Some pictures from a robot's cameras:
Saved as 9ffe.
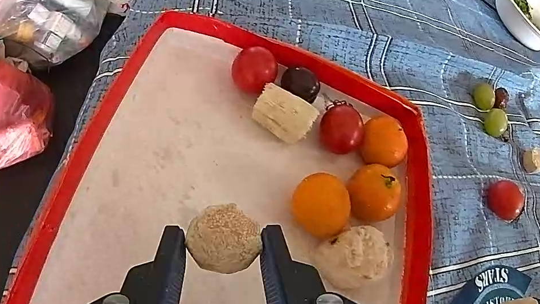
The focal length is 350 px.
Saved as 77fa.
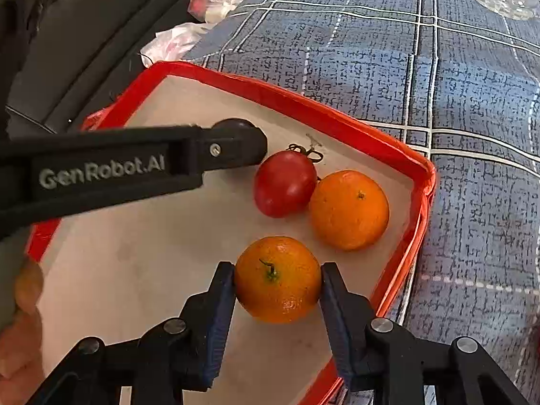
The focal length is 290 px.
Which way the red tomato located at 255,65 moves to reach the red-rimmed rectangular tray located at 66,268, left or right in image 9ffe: left.
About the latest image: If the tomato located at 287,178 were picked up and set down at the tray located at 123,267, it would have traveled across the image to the left.
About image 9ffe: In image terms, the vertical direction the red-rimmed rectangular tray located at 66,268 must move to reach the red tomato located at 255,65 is up.
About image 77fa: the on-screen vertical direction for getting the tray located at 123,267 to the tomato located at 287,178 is up
